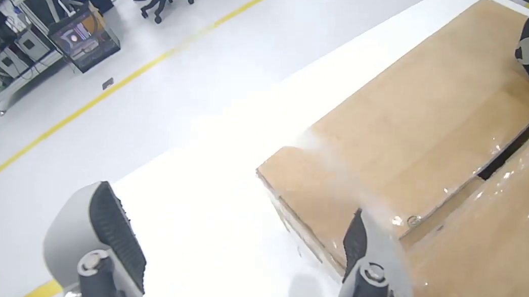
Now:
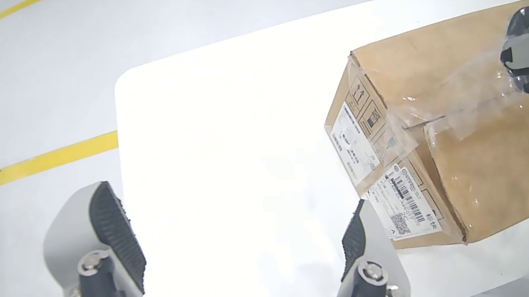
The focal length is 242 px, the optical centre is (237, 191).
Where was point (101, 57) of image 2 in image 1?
[106, 169]
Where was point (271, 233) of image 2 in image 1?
out of view
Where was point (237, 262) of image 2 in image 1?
out of view
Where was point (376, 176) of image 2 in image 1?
hidden
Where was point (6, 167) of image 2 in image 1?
[30, 292]
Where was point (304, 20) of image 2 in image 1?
[246, 106]
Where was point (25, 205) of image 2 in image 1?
out of view
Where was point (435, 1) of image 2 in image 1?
[379, 39]
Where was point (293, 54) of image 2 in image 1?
[239, 144]
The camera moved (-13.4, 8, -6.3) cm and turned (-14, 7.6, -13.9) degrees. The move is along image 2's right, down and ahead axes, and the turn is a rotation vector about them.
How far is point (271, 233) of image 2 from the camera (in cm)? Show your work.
Match in image 1: out of view, so can't triangulate
Estimated depth ≈ 39.5 cm
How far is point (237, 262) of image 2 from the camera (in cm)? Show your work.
Match in image 1: out of view, so can't triangulate
Estimated depth ≈ 38.8 cm
